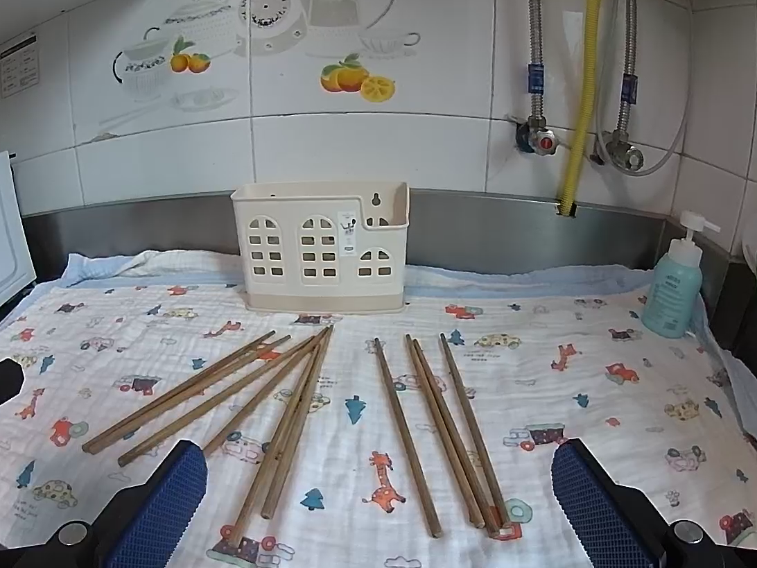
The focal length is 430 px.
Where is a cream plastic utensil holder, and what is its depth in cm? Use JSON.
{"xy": [320, 245], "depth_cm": 45.4}
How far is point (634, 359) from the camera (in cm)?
41.3
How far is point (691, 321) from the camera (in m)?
0.447
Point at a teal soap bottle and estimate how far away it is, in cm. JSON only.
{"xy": [674, 286], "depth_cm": 43.0}
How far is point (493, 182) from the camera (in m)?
0.566
